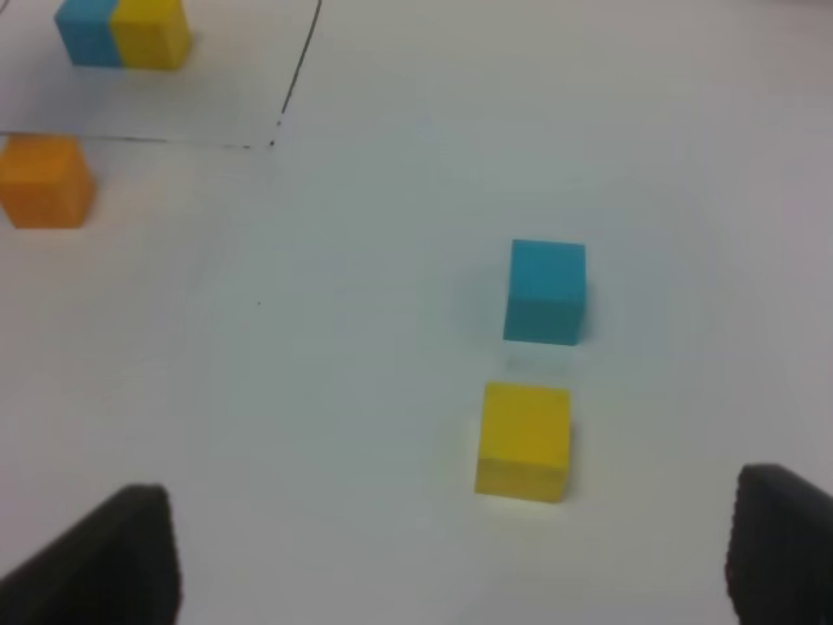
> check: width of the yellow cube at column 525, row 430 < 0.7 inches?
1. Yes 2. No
2. No
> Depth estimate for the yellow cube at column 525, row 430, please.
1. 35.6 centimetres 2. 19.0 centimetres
1. 35.6 centimetres
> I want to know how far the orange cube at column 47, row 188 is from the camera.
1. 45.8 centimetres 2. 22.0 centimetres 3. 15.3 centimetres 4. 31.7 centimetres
1. 45.8 centimetres
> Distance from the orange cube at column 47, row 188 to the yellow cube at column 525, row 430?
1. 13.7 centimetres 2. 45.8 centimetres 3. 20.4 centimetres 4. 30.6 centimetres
4. 30.6 centimetres
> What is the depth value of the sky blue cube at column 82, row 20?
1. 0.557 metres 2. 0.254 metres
1. 0.557 metres
